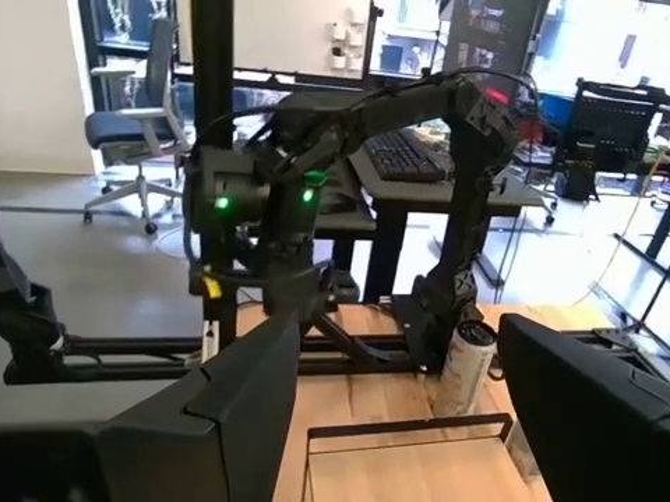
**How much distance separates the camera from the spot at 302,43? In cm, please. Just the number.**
297.3

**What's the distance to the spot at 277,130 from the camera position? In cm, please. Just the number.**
42.9

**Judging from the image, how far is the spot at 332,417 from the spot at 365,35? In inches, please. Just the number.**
112.5

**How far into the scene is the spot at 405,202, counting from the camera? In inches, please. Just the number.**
41.1

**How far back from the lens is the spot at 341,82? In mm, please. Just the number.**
3093

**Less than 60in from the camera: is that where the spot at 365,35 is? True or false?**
False

